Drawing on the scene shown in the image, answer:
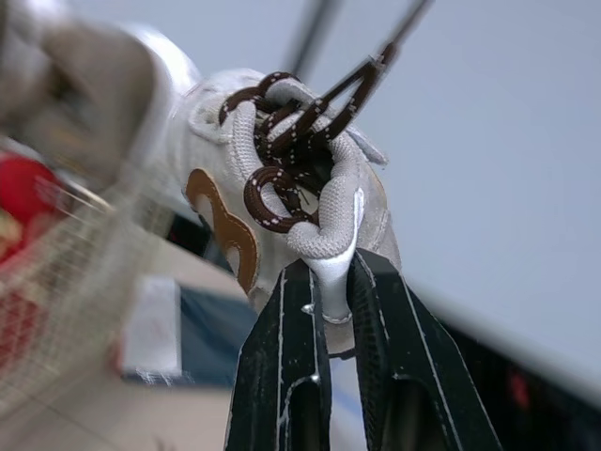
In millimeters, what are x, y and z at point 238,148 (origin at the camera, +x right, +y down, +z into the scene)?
(-19, -25, 114)

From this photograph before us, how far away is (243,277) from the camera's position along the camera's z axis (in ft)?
0.389

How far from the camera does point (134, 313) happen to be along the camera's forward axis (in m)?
0.410

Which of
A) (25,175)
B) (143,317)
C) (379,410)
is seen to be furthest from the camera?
(143,317)

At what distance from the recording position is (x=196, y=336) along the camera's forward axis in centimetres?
42.5

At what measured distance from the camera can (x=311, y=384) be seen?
0.198ft

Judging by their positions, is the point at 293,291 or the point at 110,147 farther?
the point at 110,147

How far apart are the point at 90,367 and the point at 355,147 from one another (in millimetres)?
358

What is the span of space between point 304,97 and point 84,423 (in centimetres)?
32.9

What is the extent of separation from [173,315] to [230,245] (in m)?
0.354

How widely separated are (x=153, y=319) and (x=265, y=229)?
14.14 inches

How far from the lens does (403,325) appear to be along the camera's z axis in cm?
6.9

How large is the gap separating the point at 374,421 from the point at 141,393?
35.2 cm

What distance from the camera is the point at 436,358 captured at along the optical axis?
0.064 metres

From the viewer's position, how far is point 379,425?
0.217 feet

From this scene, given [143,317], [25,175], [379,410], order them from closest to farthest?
[379,410]
[25,175]
[143,317]

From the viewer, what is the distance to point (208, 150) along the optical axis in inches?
4.91

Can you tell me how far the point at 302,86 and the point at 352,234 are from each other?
0.196 ft

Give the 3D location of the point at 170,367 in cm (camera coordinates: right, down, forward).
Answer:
(-12.9, 14.0, 36.8)

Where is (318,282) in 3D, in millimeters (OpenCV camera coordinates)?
(5, 13, 89)

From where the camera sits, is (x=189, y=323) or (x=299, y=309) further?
(x=189, y=323)

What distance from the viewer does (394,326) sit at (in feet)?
0.224
